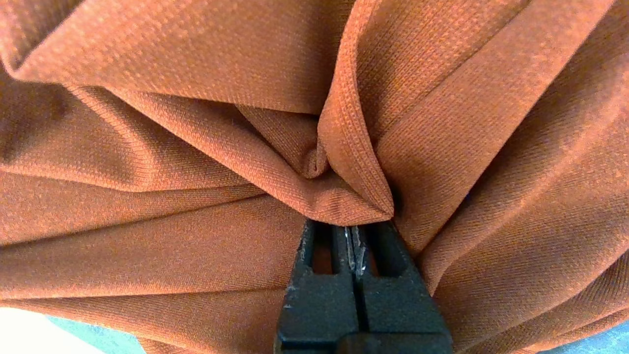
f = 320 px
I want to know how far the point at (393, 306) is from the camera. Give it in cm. 7.3
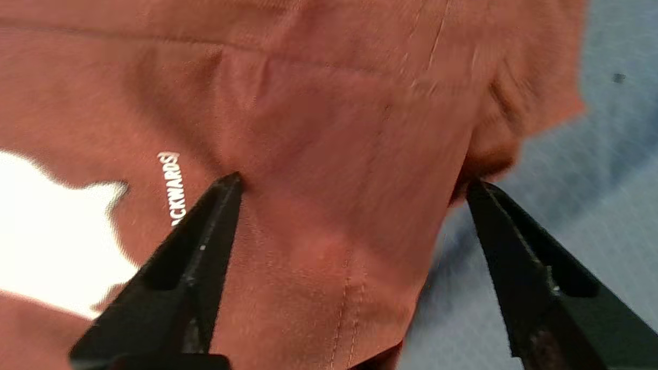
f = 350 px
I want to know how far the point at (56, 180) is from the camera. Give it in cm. 12.7
